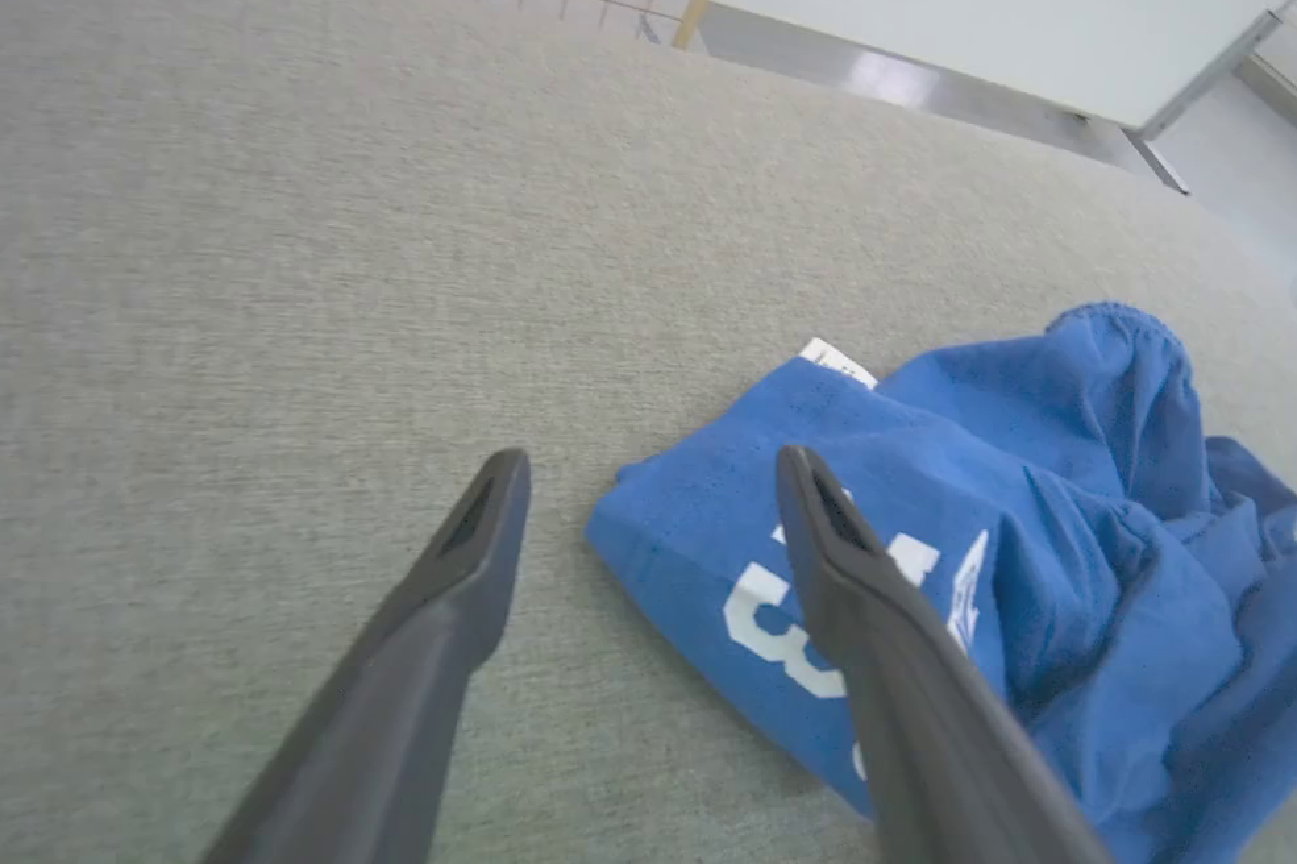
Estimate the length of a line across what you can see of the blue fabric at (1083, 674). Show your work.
Actual span ~ 15.7 cm
Edge pixels: (812, 363), (1238, 851)
Span in the image = sqrt((1238 - 812)**2 + (851 - 363)**2) = 648 px
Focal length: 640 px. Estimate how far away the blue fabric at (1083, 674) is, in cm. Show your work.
Depth = focal length * actual span / span in the image = 640 * 15.7 / 648 = 15.5 cm
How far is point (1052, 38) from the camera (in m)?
1.08
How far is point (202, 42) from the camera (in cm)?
19.7
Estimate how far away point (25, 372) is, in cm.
13.1
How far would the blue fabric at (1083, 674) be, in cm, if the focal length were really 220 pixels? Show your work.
Depth = focal length * actual span / span in the image = 220 * 15.7 / 648 = 5.3 cm
